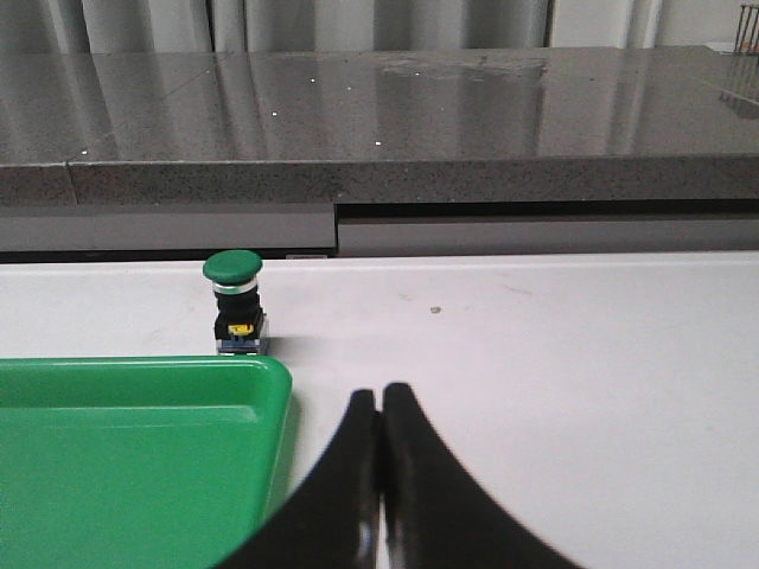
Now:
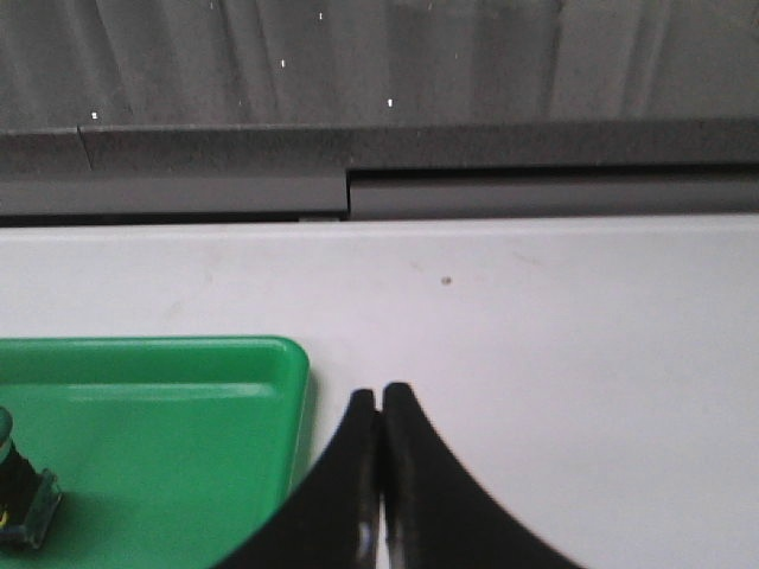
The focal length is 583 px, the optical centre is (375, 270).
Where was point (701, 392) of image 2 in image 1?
[705, 415]
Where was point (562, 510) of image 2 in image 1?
[566, 532]
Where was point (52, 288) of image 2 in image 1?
[26, 319]
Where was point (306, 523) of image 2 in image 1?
on the gripper
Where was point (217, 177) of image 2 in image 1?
[205, 213]
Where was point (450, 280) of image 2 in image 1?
[439, 309]
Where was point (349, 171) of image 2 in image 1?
[337, 206]
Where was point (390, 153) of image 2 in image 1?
[379, 188]
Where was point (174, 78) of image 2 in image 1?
[167, 124]
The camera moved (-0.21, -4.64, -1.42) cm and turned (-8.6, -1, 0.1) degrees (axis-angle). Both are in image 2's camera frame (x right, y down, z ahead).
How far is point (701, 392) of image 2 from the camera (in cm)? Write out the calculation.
In image 1: (705, 415)
Lens distortion: small
Without the rotation = (705, 415) rotated by (8.6, 1, -0.1) degrees = (710, 325)
Shift in y = 325 - 392 = -67 px
Pixels from centre = 325 - 270 = 55 px
Depth = (focal length * move down - pixels from centre * move ahead) / shift = (583 * (-4.64) - 55 * (-1.42)) / (-67) = (-2705.12 - (-78.1)) / (-67) = -2627.02 / (-67) = 39.2 cm
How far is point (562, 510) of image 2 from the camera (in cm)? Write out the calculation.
In image 1: (566, 532)
Lens distortion: small
Without the rotation = (566, 532) rotated by (8.6, 1, -0.1) degrees = (567, 434)
Shift in y = 434 - 510 = -76 px
Pixels from centre = 434 - 270 = 164 px
Depth = (focal length * move down - pixels from centre * move ahead) / shift = (583 * (-4.64) - 164 * (-1.42)) / (-76) = (-2705.12 - (-232.88)) / (-76) = -2472.24 / (-76) = 32.5 cm
